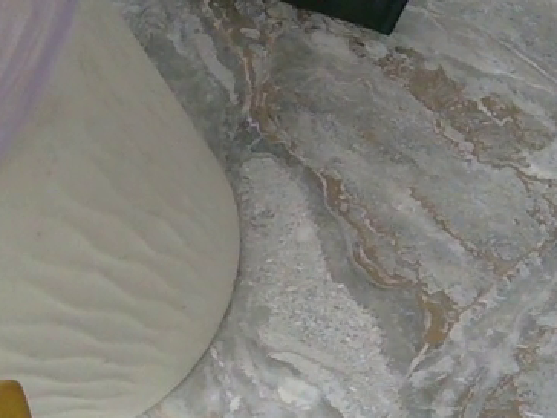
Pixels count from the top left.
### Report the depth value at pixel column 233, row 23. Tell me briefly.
Close to 17.1 in.

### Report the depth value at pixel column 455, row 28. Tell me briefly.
Close to 15.2 in.

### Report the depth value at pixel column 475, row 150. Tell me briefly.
Close to 14.0 in.

